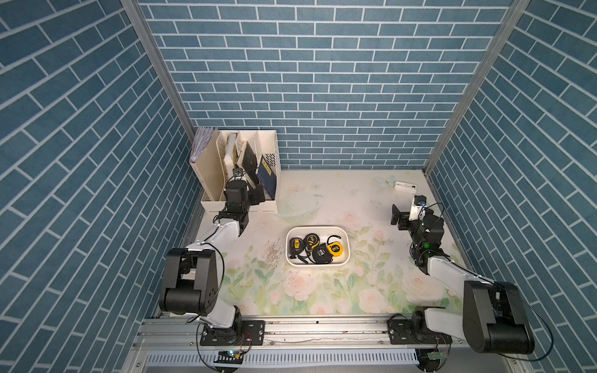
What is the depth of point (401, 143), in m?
1.141
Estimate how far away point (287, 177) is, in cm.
121.7
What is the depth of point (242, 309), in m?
0.800
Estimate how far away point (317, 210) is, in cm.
106.8
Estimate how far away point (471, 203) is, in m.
0.946
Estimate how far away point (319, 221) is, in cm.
103.3
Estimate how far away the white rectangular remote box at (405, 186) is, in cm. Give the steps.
True size ≈ 11.5 cm
Endpoints: (394, 184), (416, 189)
Size in pixels = sqrt((416 - 394)^2 + (189 - 184)^2) = 23 px
Focal length ≈ 230 px
Distance from the camera = focal length * true size / size in pixels = 230 * 11.5 / 23 = 115.0 cm
